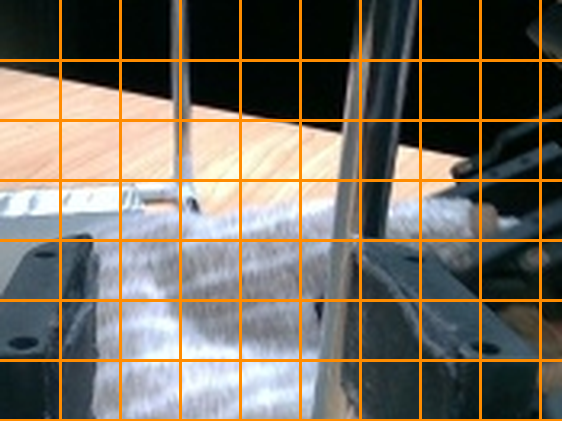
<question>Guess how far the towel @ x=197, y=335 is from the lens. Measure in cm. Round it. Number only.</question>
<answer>22</answer>
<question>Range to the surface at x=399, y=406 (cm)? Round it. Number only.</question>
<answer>9</answer>
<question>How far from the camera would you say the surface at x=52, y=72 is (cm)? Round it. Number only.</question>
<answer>148</answer>
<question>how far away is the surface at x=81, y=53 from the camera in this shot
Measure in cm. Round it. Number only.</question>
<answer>152</answer>
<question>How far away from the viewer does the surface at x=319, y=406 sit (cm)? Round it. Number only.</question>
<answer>16</answer>
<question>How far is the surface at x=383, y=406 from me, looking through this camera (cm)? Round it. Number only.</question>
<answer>9</answer>
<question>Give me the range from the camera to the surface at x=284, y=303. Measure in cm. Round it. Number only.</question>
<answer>22</answer>
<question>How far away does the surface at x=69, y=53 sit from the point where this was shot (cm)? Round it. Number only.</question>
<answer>149</answer>
